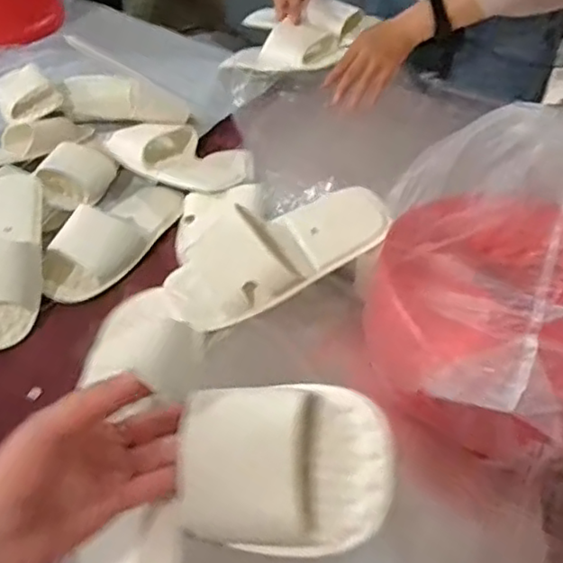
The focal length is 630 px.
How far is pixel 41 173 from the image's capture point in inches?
33.92

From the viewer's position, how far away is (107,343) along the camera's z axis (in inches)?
19.48

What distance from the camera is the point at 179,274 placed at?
78.5 cm

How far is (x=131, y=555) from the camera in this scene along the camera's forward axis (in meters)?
0.394

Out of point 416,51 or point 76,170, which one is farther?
point 416,51

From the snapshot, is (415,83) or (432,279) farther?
(415,83)

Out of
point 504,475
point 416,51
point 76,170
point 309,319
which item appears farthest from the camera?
point 416,51

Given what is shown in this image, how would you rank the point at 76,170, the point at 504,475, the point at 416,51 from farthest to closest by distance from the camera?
the point at 416,51 → the point at 76,170 → the point at 504,475

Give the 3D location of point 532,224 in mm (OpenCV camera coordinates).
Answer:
(257, -63, 707)

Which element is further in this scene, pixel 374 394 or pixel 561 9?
pixel 561 9

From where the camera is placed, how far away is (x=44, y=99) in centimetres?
101.6

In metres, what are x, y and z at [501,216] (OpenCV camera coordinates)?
(0.227, -0.072, 0.709)

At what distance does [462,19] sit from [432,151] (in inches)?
14.95

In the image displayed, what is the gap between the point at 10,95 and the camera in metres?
0.993

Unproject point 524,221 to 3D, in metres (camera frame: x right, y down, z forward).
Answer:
(0.249, -0.067, 0.706)

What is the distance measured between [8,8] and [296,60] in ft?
2.255

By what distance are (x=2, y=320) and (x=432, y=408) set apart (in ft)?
1.579

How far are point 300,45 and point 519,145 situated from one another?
544mm

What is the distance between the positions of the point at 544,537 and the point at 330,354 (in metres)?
0.267

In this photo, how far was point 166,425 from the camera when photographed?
15.61 inches

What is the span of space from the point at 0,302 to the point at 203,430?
43.2 cm

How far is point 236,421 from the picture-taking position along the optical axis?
15.95 inches

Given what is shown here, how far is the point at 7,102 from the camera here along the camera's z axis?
98.9 cm
